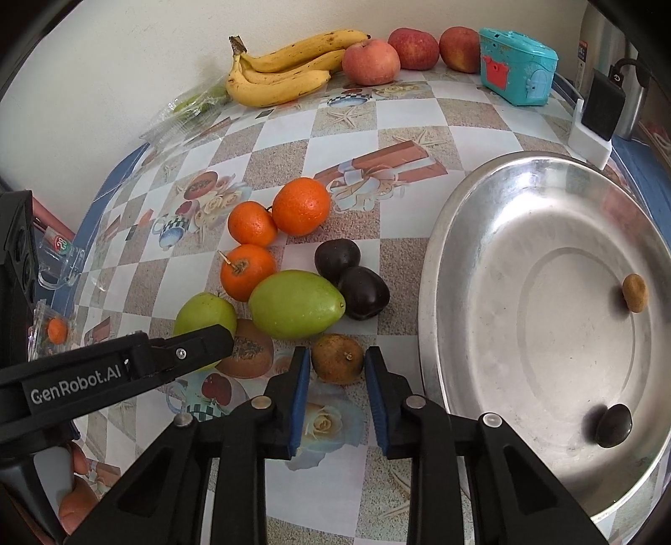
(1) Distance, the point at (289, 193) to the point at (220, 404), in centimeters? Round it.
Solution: That's roughly 14 cm.
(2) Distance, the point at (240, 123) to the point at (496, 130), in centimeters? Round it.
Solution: That's roughly 31 cm.
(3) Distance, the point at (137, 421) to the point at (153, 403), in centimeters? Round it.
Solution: That's roughly 4 cm.
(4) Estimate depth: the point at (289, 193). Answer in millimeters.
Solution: 146 mm from the camera.
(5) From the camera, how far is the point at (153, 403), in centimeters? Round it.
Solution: The depth is 16 cm.
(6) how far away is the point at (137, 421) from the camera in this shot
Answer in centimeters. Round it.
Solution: That's 15 cm.
